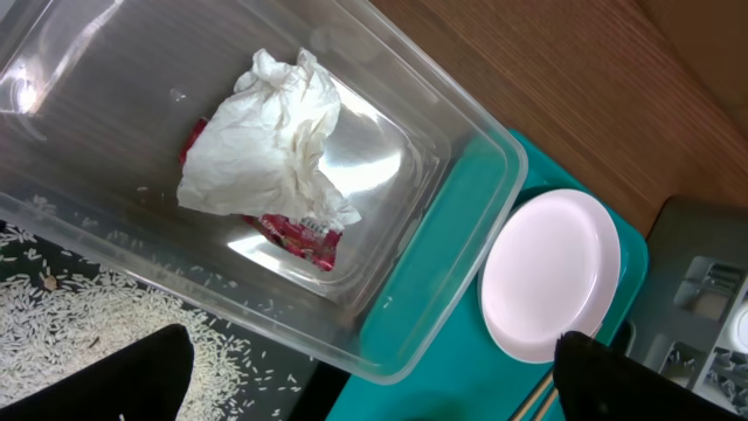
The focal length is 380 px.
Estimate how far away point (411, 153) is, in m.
0.336
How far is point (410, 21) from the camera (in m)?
0.329
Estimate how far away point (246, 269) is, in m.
0.307
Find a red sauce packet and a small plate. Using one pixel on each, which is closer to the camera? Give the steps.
Red sauce packet: pixel (307, 240), depth ≈ 27.6 cm
Small plate: pixel (549, 275), depth ≈ 41.7 cm
Compare the depths: 27.6 < 41.7
Closer to the camera: red sauce packet
